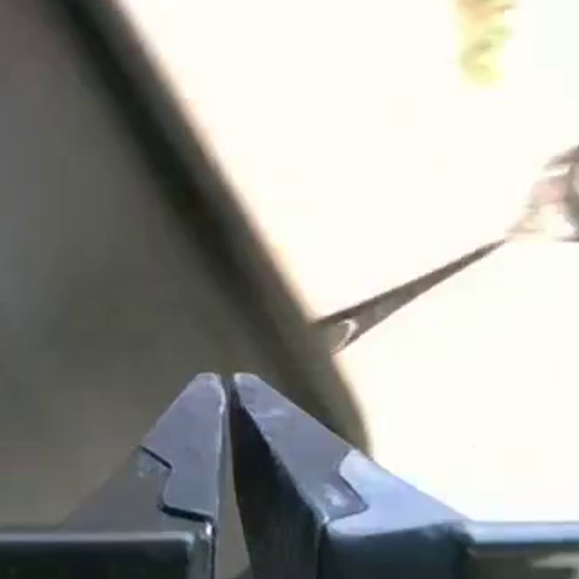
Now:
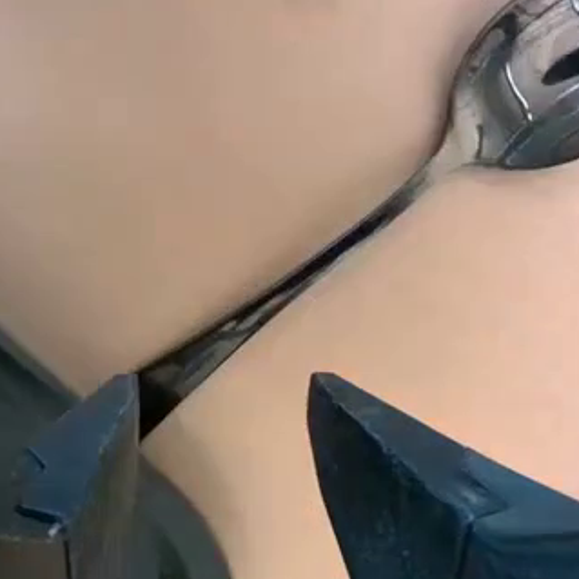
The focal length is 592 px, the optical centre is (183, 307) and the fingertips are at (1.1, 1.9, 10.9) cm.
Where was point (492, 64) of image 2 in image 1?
[566, 181]
